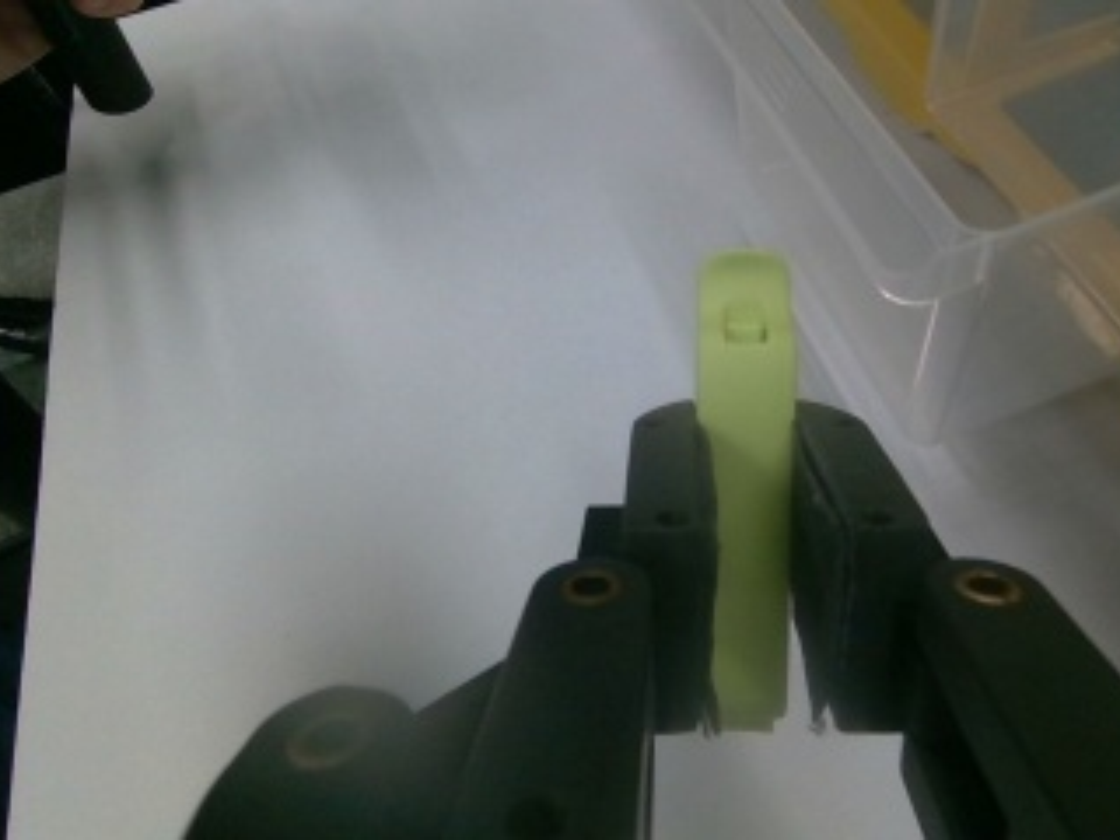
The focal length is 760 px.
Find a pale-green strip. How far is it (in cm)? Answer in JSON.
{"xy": [743, 344], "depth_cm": 8.4}
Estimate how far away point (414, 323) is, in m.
0.263
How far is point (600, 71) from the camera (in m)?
0.321
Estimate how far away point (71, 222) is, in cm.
31.2
